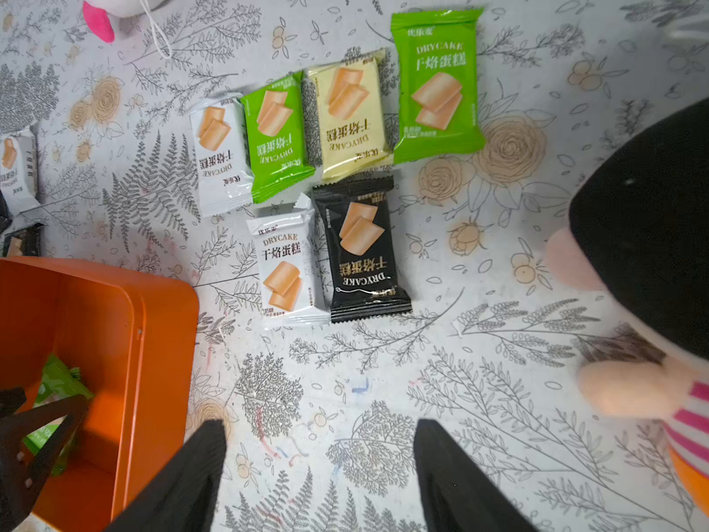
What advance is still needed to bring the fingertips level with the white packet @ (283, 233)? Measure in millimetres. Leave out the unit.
138
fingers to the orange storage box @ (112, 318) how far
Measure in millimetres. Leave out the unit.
279
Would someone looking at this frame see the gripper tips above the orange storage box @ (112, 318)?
no
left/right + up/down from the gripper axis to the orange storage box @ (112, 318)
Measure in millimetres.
left by 203, then down by 84
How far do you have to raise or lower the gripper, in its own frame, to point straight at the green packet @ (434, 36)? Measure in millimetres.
up by 123
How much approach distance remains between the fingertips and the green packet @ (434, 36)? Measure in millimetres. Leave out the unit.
157
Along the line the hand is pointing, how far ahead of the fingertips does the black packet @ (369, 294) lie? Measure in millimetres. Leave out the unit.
103
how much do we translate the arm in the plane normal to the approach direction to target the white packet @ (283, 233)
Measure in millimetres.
left by 27, then up by 11
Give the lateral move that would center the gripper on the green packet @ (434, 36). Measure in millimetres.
right by 68
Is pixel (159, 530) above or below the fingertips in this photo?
below
